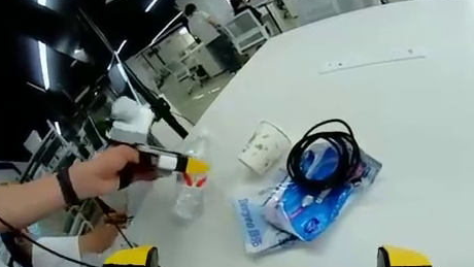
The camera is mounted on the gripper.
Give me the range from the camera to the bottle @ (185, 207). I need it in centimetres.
around 42 centimetres
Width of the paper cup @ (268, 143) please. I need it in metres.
around 0.06 metres
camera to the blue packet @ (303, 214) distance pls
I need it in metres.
around 0.26 metres
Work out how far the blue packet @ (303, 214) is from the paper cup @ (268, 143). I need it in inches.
around 6 inches
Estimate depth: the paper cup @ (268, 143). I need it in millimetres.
around 363 millimetres
